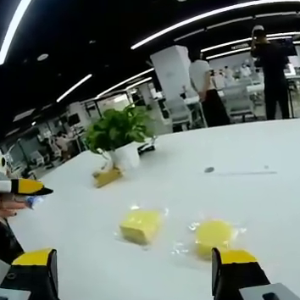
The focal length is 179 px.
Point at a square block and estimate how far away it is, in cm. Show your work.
Location: (142, 225)
Endpoints: (120, 222), (159, 229)
Span in the image = √((159 − 120)² + (229 − 222)²) = 40 px
Actual span ≈ 10.1 cm
Distance from the camera = focal length × actual span / span in the image = 179 × 10.1 / 40 = 45.2 cm
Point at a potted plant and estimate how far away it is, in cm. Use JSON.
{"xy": [120, 129], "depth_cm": 84.0}
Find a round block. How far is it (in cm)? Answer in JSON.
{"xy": [214, 235], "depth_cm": 30.5}
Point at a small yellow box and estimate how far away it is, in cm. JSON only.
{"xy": [108, 176], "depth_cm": 85.6}
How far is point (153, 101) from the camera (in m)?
5.36
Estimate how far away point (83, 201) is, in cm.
78.2
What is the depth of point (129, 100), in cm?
554.6
